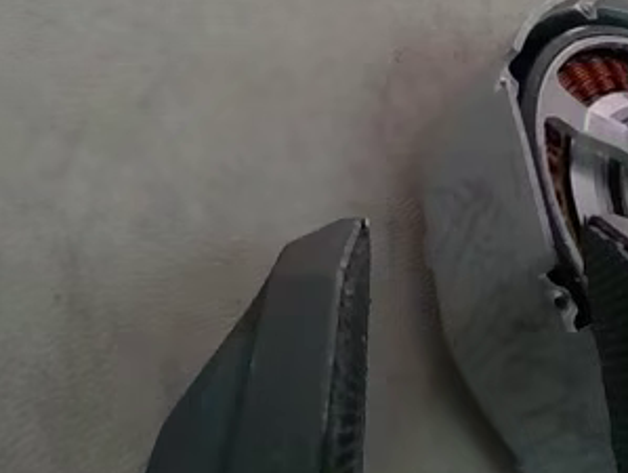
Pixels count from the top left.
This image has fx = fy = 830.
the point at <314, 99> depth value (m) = 0.138
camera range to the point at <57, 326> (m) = 0.101
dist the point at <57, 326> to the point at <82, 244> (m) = 0.011
